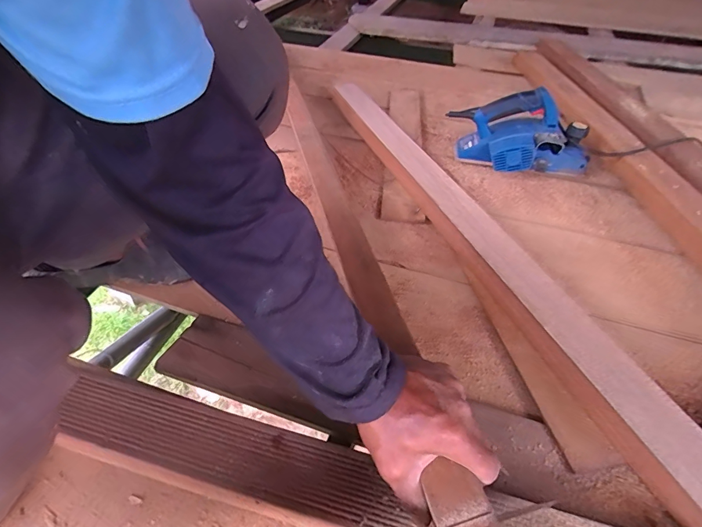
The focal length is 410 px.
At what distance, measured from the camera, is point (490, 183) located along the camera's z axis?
0.824 metres

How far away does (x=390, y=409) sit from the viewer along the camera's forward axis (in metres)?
0.319

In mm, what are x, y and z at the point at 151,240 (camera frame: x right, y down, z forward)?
(-279, -32, 567)

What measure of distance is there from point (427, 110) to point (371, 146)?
1.014ft

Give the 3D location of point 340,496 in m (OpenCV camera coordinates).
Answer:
(-0.009, 0.213, 0.371)

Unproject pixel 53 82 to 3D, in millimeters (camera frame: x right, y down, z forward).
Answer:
(-144, -87, 196)

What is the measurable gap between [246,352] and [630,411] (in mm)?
438

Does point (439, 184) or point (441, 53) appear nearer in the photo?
point (439, 184)

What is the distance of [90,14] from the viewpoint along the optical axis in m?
0.170

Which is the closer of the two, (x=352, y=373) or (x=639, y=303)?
(x=352, y=373)

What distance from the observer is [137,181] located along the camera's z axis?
0.244m

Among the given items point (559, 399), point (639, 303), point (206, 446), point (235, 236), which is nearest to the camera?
point (235, 236)

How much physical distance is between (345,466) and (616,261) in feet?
1.834

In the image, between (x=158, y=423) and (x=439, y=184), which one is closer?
(x=158, y=423)

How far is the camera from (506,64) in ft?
4.178

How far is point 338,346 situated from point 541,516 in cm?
24.4

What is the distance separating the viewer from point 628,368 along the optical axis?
1.499 ft

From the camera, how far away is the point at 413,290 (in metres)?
0.608

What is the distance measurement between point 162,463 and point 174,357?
0.486ft

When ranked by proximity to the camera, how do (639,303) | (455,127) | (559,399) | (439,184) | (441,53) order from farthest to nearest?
1. (441,53)
2. (455,127)
3. (439,184)
4. (639,303)
5. (559,399)

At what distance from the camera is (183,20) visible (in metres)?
0.205

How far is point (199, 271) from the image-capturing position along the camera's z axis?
0.279 metres

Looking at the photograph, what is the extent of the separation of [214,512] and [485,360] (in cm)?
35.3
